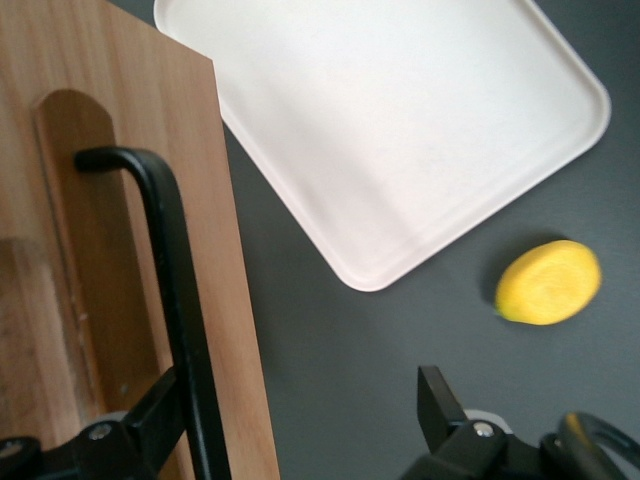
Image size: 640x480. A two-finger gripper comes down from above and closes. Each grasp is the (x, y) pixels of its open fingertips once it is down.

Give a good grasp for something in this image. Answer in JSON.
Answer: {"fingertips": [[505, 246], [586, 307]]}

